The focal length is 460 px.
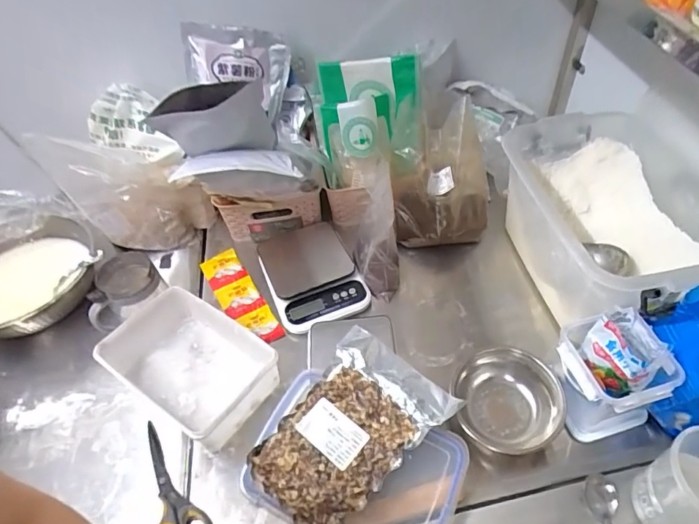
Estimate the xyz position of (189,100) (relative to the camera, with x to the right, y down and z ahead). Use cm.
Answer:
(-20.8, -21.2, 63.2)

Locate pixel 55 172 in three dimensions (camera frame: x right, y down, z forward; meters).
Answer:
(-0.446, -0.138, 0.757)

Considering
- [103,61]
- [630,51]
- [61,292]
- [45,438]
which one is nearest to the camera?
[45,438]

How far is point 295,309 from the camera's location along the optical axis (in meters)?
0.737

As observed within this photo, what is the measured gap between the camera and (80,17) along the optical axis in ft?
3.242

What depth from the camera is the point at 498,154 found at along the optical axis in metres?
0.791

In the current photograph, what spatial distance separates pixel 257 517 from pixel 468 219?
52.3cm

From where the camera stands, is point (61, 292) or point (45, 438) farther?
point (61, 292)

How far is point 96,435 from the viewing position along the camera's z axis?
2.126 feet

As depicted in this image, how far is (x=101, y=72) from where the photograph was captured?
1003mm

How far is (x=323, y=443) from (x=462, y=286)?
14.39 inches

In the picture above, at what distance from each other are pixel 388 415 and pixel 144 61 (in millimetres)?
782

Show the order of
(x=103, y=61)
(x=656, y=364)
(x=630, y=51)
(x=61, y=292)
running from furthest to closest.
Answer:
(x=103, y=61), (x=630, y=51), (x=61, y=292), (x=656, y=364)

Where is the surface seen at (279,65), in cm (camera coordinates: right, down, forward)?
(-11.2, -32.5, 78.2)

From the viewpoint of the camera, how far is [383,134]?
736mm

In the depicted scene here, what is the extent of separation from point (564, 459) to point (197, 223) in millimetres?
692

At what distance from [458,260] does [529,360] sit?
0.245 m

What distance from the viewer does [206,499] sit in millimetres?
587

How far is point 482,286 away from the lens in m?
0.773

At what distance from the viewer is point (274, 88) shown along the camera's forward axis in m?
0.776

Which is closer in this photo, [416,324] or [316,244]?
[416,324]

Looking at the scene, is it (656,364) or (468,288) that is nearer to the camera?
(656,364)

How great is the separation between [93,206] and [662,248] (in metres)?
0.887
